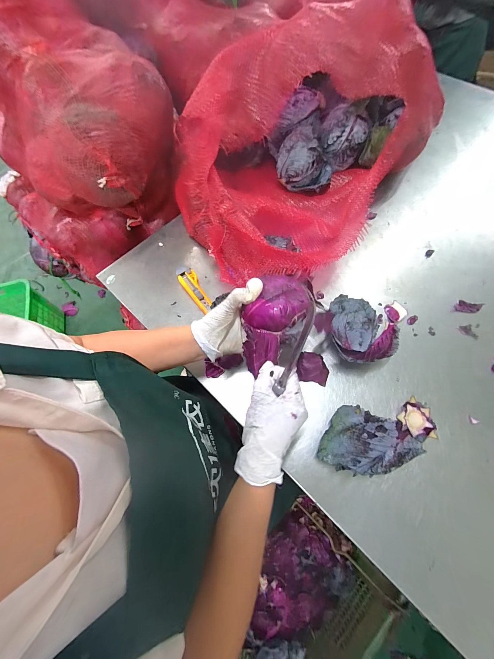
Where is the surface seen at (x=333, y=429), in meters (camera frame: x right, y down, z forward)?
(0.142, 0.163, 0.413)

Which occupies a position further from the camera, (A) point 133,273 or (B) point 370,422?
(A) point 133,273

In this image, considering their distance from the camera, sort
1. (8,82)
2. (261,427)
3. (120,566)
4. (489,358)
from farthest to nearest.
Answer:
(8,82) > (489,358) > (261,427) > (120,566)

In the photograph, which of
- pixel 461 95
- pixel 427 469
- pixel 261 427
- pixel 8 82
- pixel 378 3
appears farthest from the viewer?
pixel 461 95

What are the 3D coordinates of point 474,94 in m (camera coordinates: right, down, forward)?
(0.707, -0.731, 0.787)

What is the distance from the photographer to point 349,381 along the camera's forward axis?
0.47 m

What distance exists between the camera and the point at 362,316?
505mm

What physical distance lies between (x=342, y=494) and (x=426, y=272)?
19.19 inches

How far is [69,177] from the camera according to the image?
0.50 metres

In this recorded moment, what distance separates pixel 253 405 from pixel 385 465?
0.21 meters

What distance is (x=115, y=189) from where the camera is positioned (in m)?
0.51

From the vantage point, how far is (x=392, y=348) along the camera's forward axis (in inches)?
17.91

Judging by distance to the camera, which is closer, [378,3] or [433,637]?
[378,3]

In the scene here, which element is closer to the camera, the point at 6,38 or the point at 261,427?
the point at 261,427

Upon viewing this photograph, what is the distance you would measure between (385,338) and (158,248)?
542 mm

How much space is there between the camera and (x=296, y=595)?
86.6cm

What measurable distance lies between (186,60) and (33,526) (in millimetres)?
1086

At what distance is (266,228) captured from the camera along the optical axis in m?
0.58

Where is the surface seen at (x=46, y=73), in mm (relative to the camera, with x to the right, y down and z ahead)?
(-397, -507, 501)

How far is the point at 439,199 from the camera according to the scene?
63.5 cm

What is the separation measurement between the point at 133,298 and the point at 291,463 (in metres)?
0.46

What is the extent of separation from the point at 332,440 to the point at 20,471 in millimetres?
383

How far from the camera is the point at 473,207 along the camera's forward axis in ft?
2.04
